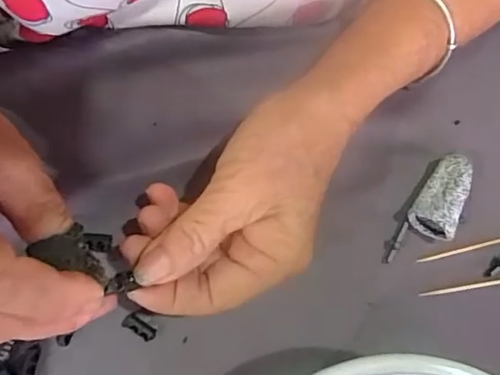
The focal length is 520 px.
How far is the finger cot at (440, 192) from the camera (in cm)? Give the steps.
Opposite edges: (455, 153), (426, 237)
Real span ≈ 4.8 cm
Apparent span = √((455 - 426)² + (237 - 153)²) = 89 px
Distance = focal length × real span / apparent span = 520 × 4.8 / 89 = 28.0 cm
